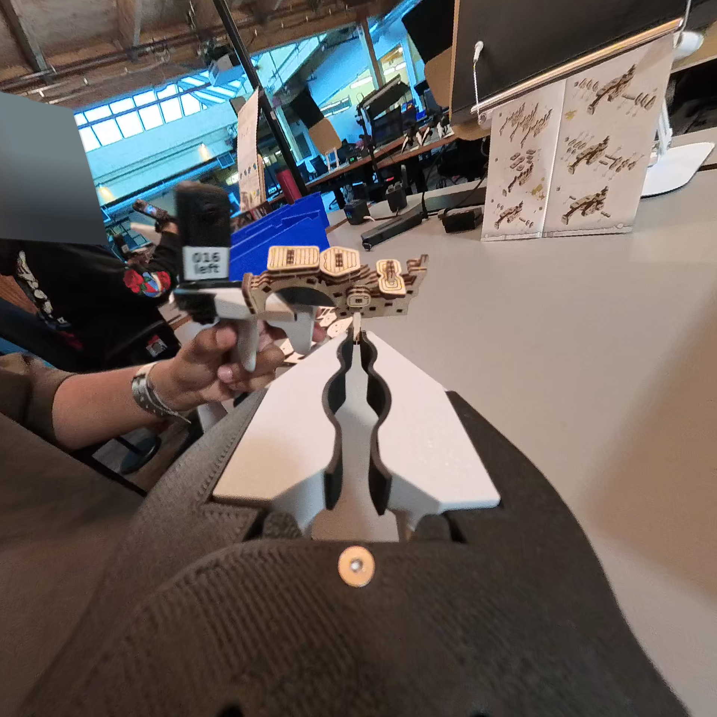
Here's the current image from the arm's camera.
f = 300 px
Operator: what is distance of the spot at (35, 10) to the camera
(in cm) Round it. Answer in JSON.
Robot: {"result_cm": 334}
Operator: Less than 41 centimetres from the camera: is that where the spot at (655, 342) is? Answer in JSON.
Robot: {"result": true}
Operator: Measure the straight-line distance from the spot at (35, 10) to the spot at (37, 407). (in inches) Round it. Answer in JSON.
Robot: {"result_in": 233}
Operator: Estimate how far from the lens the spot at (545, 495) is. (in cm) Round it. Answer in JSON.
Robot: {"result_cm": 6}
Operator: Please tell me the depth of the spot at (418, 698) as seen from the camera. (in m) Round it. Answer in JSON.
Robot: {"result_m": 0.04}
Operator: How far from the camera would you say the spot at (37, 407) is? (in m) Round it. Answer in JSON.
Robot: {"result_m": 0.31}
